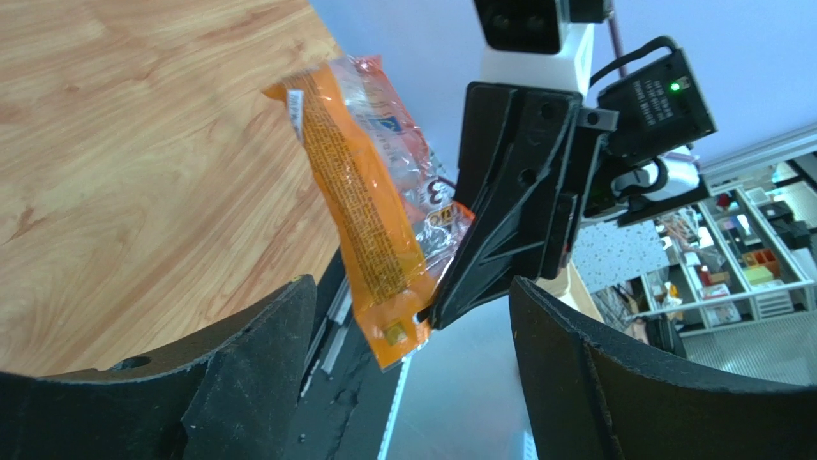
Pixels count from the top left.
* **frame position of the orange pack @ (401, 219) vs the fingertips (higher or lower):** Higher.
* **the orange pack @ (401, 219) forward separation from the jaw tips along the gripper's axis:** 4.2cm.
